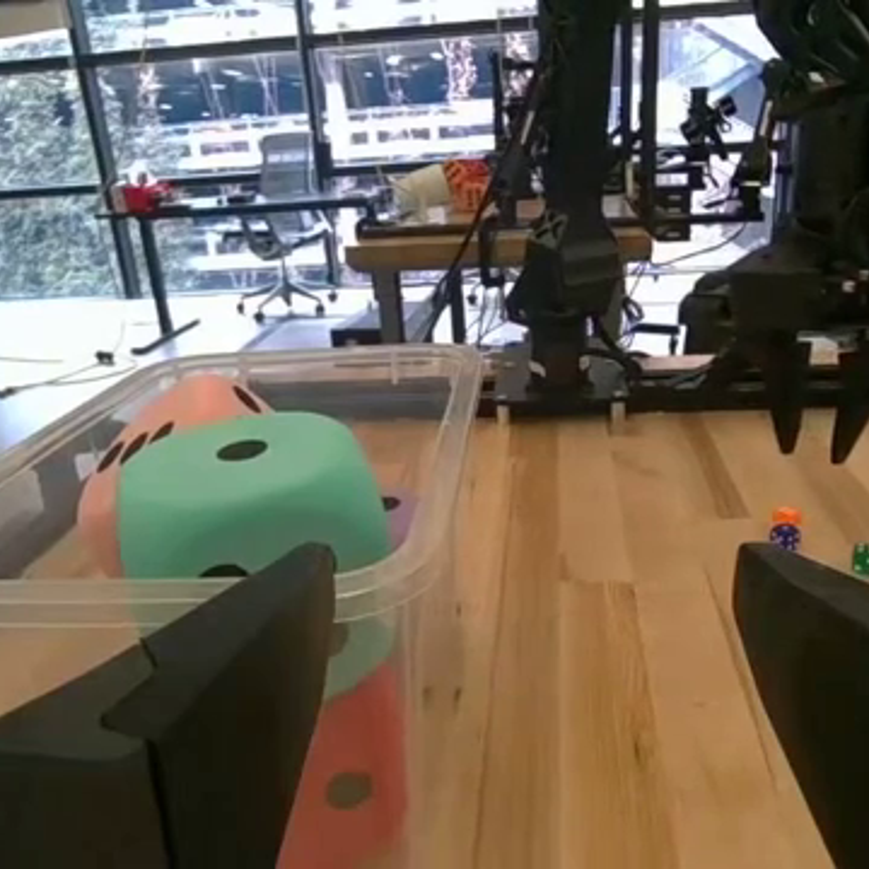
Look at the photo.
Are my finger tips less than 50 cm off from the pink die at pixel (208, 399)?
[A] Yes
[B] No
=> [A] Yes
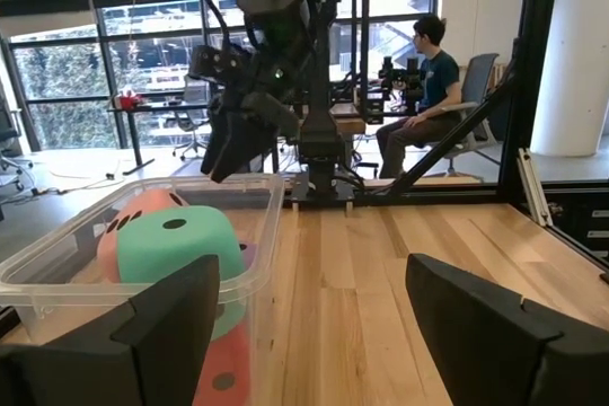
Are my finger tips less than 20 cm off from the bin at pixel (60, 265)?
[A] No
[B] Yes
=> [A] No
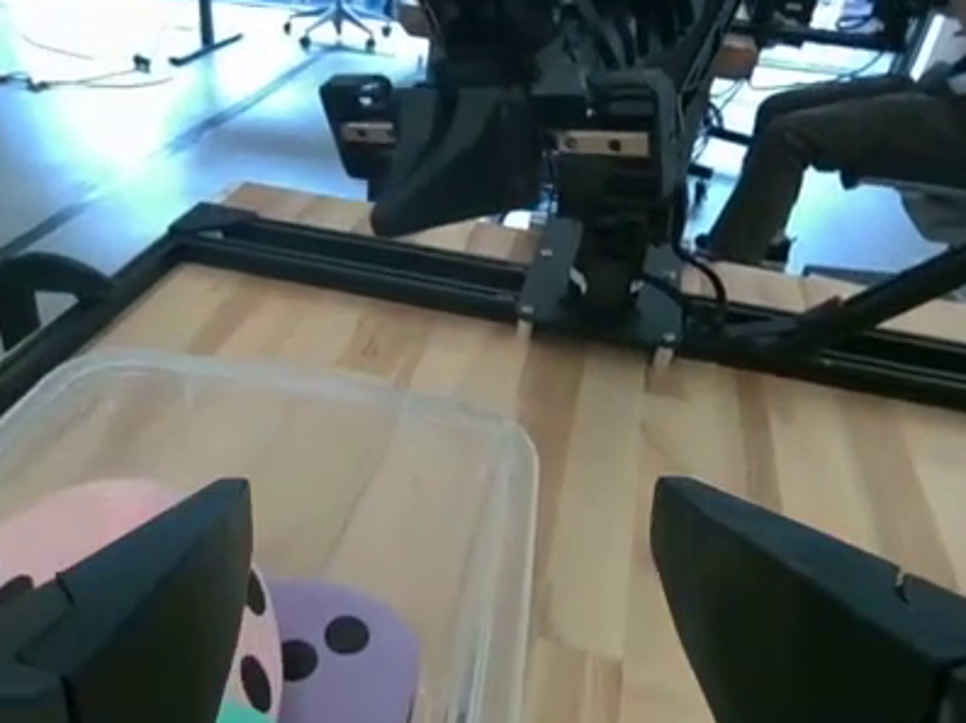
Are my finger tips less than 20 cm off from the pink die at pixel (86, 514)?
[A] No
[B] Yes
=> [B] Yes
